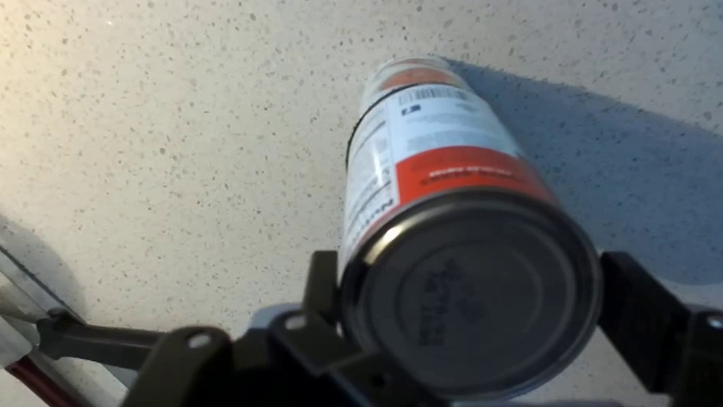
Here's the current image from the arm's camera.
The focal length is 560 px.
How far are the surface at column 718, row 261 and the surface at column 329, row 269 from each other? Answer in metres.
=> 0.354 m.
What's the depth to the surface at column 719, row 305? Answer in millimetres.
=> 402 mm.
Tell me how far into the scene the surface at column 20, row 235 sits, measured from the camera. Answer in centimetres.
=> 40.4 cm.
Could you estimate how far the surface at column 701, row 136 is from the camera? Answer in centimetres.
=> 35.9 cm.
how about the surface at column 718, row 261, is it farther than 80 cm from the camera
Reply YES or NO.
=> NO.
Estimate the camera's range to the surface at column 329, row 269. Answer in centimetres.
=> 14.6 cm.
